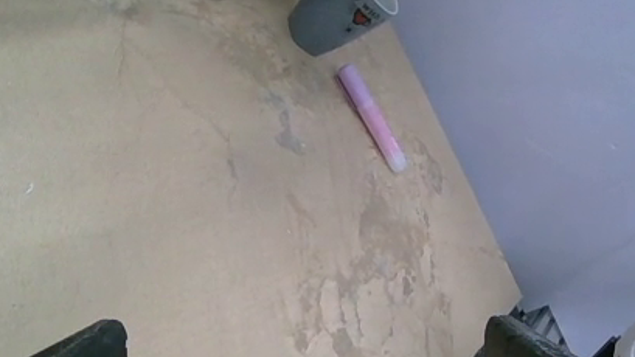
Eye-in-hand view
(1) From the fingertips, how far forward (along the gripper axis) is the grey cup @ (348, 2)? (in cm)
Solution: 41.5 centimeters.
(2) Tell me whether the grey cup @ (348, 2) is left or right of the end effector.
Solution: Right.
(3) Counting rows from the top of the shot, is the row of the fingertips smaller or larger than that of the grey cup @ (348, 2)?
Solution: Larger.
